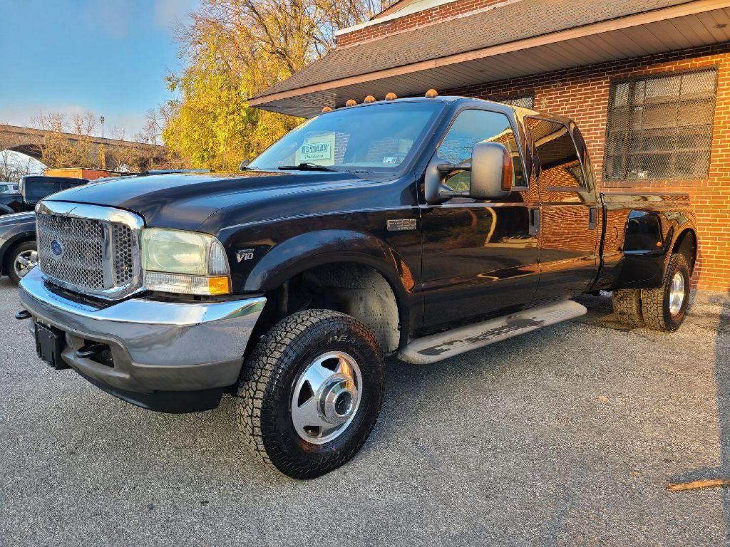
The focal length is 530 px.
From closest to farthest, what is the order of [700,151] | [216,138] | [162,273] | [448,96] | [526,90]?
[162,273]
[448,96]
[700,151]
[526,90]
[216,138]

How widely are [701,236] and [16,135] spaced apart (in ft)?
167

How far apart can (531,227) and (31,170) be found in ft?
148

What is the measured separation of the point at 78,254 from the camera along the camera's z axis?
2.51 meters

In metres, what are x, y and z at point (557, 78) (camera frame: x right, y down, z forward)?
(3.26, -3.30, 8.97)

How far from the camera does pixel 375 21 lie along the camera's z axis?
500 inches

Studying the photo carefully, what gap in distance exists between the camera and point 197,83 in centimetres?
1972

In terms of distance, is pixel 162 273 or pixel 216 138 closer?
pixel 162 273

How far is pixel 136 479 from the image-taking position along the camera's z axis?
2.52m

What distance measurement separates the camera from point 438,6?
11.6 m

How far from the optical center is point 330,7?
21.7 metres

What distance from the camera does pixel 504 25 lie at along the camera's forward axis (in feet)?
29.2

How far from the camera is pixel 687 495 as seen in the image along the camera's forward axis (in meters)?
2.43

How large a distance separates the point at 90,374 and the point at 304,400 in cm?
95

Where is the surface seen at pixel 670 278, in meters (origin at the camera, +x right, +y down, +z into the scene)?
(2.98, 0.05, 5.18)

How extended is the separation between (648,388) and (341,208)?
270 cm

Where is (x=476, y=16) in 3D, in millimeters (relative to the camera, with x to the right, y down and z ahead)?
(2249, -5165, 10688)

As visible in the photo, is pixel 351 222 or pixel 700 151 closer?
pixel 351 222

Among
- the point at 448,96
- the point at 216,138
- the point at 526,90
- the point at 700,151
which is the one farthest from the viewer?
the point at 216,138

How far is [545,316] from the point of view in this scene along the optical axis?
4082 millimetres

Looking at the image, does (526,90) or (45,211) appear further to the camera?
(526,90)

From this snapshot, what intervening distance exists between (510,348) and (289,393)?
2.82 meters

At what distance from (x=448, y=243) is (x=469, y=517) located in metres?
1.50
